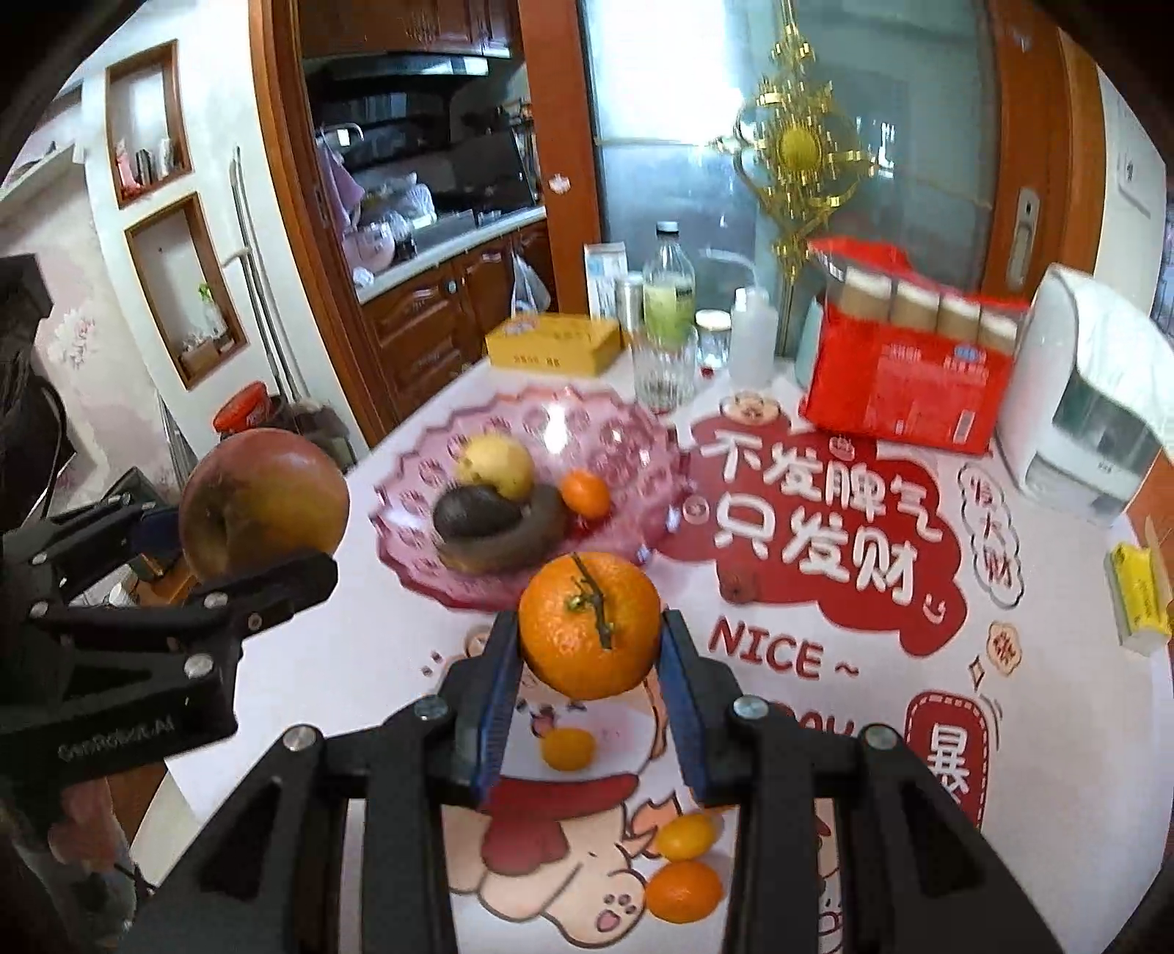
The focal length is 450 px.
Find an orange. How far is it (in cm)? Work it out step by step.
Position in the image: (588, 610)
Endpoints: (589, 552), (589, 700)
Apparent size = 700 − 552 = 148 px
Physical size ≈ 3.8 cm
Distance from the camera = focal length × physical size ÷ apparent size = 450 × 3.8 ÷ 148 = 11.6 cm
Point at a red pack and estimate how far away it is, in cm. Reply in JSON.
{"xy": [886, 382], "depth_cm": 41.3}
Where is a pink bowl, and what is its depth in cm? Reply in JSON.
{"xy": [569, 428], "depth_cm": 46.8}
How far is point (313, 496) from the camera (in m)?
0.126
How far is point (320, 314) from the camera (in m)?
1.008
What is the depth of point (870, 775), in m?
0.057
